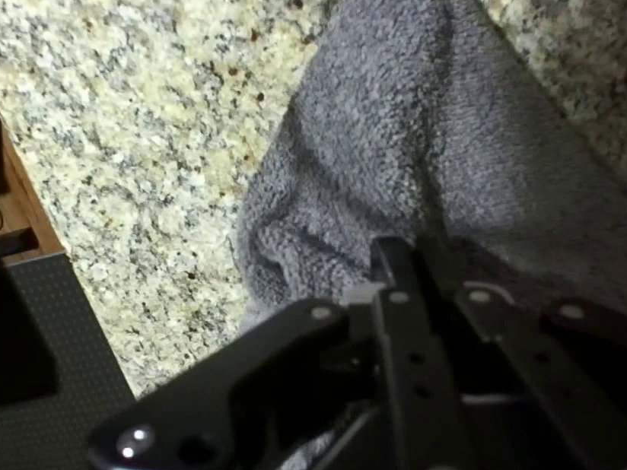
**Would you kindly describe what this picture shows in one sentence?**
A dark robotic gripper is at a crumpled grey cloth lying on a speckled stone-like surface, with a wooden edge and a dark textured surface at the left.

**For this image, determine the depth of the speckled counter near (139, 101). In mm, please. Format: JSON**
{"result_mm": 318}

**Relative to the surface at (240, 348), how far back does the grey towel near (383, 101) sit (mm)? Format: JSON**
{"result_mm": 60}

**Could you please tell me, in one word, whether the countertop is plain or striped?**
Speckled

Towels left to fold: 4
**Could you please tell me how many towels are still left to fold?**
4 towels

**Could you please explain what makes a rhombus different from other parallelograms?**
A rhombus is a parallelogram whose four sides are all the same length.

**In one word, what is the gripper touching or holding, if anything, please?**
Cloth

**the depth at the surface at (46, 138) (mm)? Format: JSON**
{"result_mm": 336}

